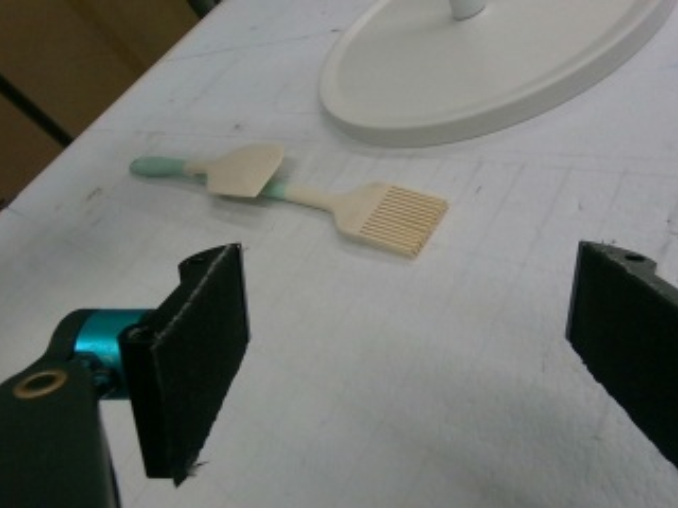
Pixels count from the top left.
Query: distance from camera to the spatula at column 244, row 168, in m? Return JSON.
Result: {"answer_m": 0.273}
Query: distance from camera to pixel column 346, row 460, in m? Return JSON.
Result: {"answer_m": 0.147}
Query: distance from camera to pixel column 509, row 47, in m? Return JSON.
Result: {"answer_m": 0.225}
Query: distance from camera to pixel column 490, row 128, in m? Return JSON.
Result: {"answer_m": 0.208}
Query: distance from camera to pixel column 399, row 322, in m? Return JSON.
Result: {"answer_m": 0.170}
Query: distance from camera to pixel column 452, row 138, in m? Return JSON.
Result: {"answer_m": 0.218}
